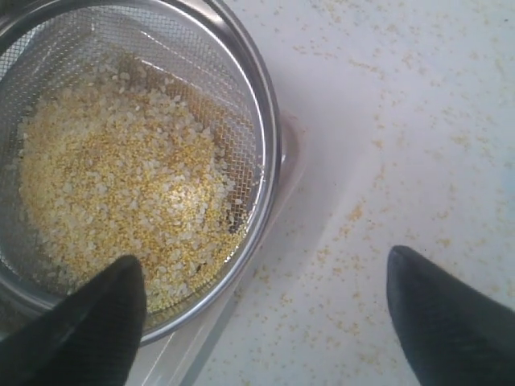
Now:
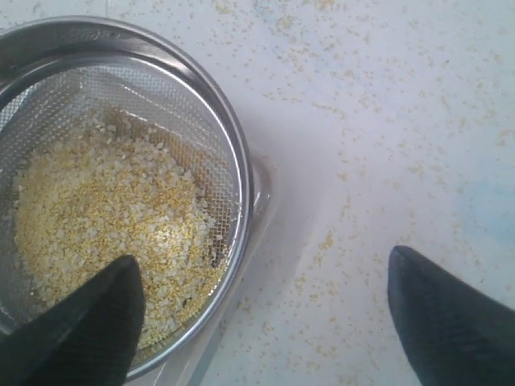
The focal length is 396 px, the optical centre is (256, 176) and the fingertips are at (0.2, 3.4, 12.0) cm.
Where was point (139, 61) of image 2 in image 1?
[158, 2]
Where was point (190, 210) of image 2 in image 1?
[208, 170]
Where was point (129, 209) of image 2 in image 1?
[142, 165]
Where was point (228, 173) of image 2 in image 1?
[250, 133]
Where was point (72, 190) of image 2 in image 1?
[80, 142]
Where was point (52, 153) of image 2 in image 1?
[60, 100]
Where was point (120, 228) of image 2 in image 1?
[132, 186]
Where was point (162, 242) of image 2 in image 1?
[177, 203]
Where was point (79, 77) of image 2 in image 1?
[90, 17]
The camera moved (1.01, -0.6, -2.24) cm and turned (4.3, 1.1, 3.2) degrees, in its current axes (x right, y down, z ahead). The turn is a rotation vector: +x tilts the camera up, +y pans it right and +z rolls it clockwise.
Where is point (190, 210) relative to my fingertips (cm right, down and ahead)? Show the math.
In image 1: (208, 170)
Lens distortion: small
With the camera's turn undone = (208, 170) rotated by (-4.3, -1.1, -3.2) degrees = (201, 203)
Disparity in x = 201 - 190 = 11 px
Pixels from centre = 201 - 256 = -55 px
Depth = (focal length · move right - pixels from centre · move ahead) / disparity = (396 · 1.01 - (-55) · (-2.24)) / 11 = (399.96 - 123.2) / 11 = 276.76 / 11 = 25.2 cm
Right of the camera = (x - centre x) · depth / focal length = (190 - 256) · 25.2 / 396 = -4.2 cm
Down from the camera = (y - centre y) · depth / focal length = (210 - 176) · 25.2 / 396 = 2.2 cm
From the fingertips = (right, down, depth) - fingertips = (-4.2, 2.2, 25.2) - (0.2, 3.4, 12.0) = (-4.4, -1.2, 13.2) cm
Would the fingertips close on that exact spot? no
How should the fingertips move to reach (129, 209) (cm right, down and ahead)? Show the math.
In image 1: (142, 165)
Lens distortion: small
With the camera's turn undone = (142, 165) rotated by (-4.3, -1.1, -3.2) degrees = (134, 201)
Disparity in y = 201 - 209 = -8 px, too small to triangulate
Estimated depth ≈ 25.1 cm
Right of the camera = (x - centre x) · depth / focal length = (129 - 256) · 25.1 / 396 = -8.0 cm
Down from the camera = (y - centre y) · depth / focal length = (209 - 176) · 25.1 / 396 = 2.1 cm
From the fingertips = (right, down, depth) - fingertips = (-8.0, 2.1, 25.1) - (0.2, 3.4, 12.0) = (-8.2, -1.3, 13.1) cm
Would the fingertips close on that exact spot? no
